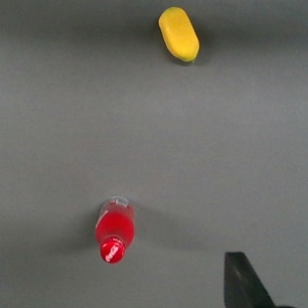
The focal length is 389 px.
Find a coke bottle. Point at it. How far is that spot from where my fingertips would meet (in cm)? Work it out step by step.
Where the fingertips would meet: at (106, 259), depth ≈ 15.5 cm
Coke bottle: at (114, 232), depth ≈ 47.1 cm
Ahead = object depth − fingertip depth = 47.1 − 15.5 = 31.6 cm
Right of the fingertips ≈ -1.0 cm
Down from the fingertips ≈ 7.5 cm
Total distance = √(ahead² + right² + down²) = √(31.6² + (-1.0)² + 7.5²) = 32.5 cm
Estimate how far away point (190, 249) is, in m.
0.622
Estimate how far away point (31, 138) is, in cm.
61.4
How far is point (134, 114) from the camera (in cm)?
61.7
